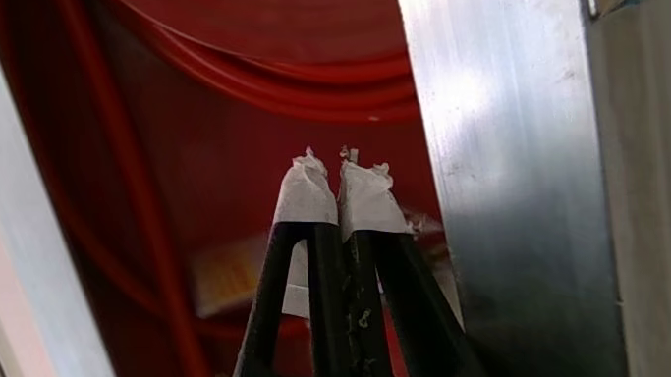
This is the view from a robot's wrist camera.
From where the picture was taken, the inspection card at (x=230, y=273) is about 54 centimetres away.
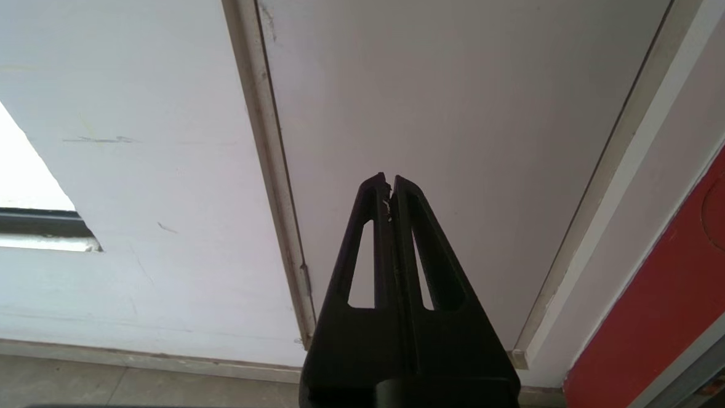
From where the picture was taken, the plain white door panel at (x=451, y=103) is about 58 centimetres away.
